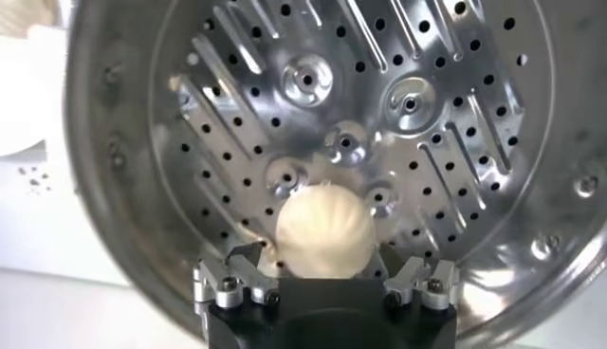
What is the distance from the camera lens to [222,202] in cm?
24.5

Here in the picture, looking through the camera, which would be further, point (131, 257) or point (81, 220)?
point (81, 220)

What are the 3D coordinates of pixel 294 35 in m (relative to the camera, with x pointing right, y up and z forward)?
(-0.008, 0.089, 0.195)

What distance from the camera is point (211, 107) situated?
0.711ft

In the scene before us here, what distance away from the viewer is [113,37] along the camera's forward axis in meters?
0.15

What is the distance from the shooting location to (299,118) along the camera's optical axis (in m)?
0.22

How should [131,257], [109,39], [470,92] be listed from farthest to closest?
[470,92]
[131,257]
[109,39]

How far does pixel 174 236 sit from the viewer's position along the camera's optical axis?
0.23m

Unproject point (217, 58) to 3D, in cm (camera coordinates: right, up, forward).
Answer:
(-5.9, 7.7, 20.3)

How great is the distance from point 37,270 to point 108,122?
45.2 centimetres

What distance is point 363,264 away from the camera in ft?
0.80

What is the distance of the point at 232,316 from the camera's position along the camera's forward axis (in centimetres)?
13.6

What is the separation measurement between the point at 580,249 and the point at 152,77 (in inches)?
11.14

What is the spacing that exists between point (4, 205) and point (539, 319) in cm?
60.8

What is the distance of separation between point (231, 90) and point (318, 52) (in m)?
0.06

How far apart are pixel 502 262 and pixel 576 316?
0.41 metres

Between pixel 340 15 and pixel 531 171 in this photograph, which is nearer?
pixel 340 15

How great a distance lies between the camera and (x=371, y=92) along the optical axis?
208 mm

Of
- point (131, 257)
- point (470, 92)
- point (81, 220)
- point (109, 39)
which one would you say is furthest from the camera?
point (81, 220)

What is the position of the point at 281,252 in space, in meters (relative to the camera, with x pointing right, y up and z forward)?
(-0.021, -0.061, 0.249)

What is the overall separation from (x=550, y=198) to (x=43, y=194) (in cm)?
56.2

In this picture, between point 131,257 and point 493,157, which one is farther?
point 493,157

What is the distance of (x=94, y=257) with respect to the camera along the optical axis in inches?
17.91
